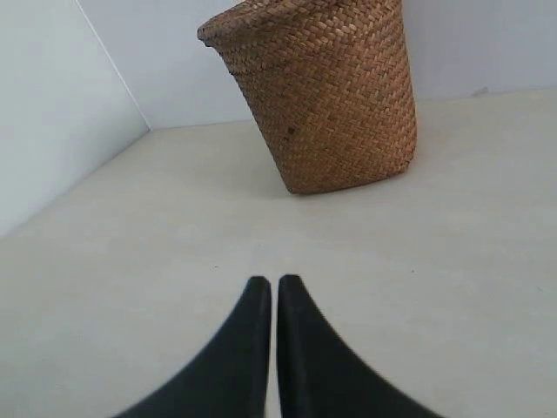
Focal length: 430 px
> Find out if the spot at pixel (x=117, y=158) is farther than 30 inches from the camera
yep
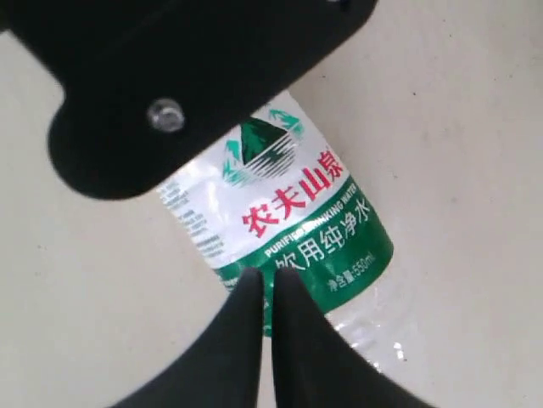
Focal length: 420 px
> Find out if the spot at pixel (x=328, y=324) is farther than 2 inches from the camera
yep
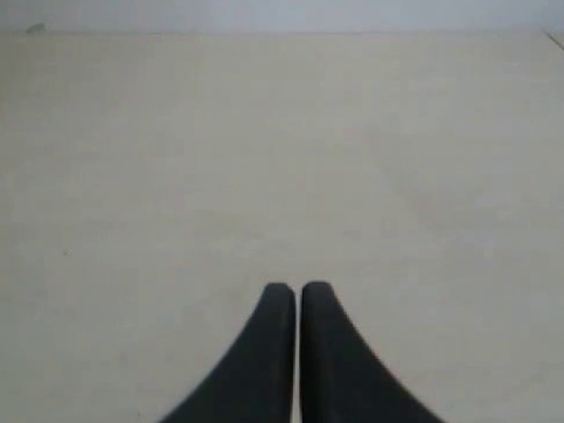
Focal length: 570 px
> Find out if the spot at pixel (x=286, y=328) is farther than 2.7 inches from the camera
yep
